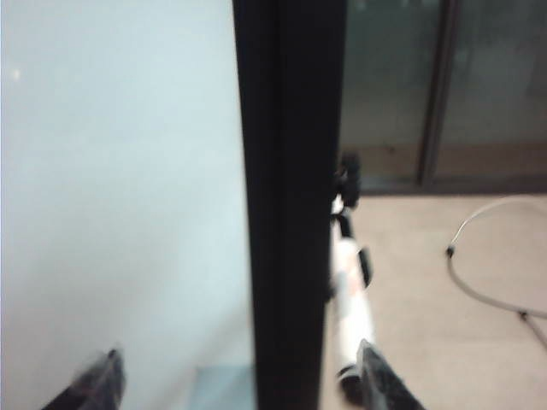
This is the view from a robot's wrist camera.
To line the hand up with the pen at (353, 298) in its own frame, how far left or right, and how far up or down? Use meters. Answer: Right by 0.04 meters, down by 0.04 meters
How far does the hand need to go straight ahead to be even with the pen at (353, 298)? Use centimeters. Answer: 6 centimeters
